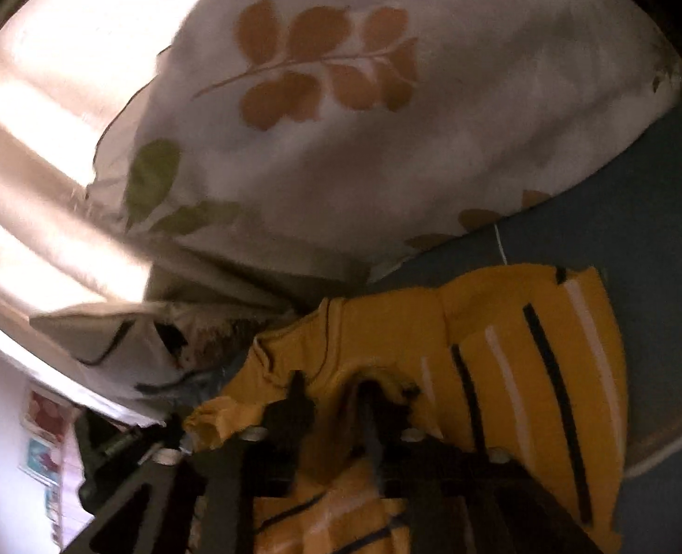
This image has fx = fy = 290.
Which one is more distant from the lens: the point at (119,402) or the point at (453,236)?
The point at (119,402).
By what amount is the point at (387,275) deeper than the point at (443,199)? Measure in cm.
About 6.4 cm.
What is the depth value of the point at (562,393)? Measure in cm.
About 7.7 cm.
